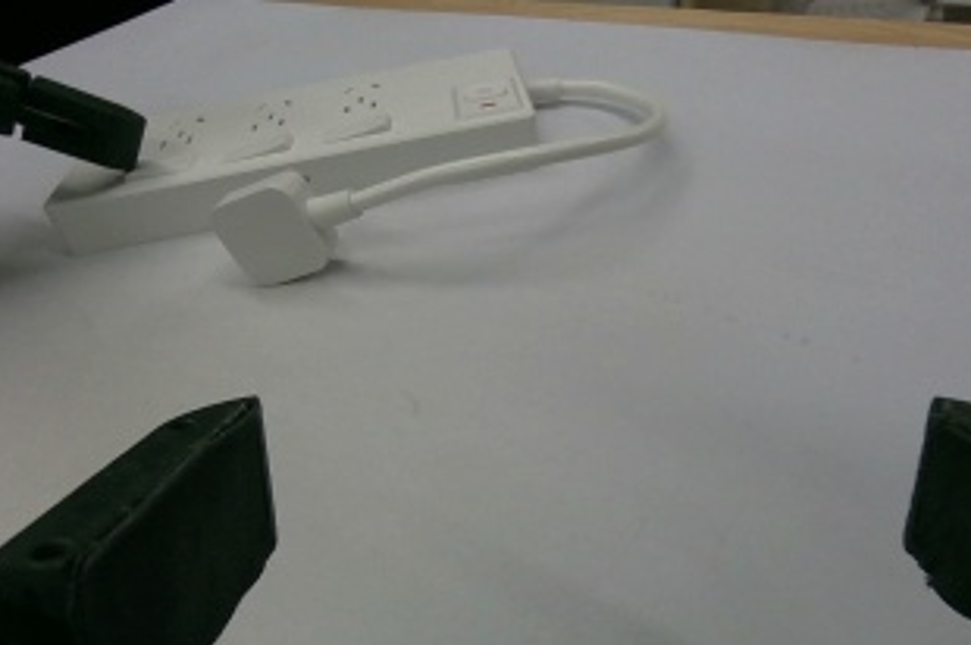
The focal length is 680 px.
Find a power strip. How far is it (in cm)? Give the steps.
Location: (361, 129)
Endpoints: (47, 201), (528, 100)
Size in pixels = √((528 - 47)² + (201 - 100)²) = 491 px
Physical size ≈ 20.9 cm
Distance = focal length × physical size / size in pixels = 680 × 20.9 / 491 = 28.9 cm
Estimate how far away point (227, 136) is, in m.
0.309
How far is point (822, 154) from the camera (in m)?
0.273
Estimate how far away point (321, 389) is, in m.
0.214
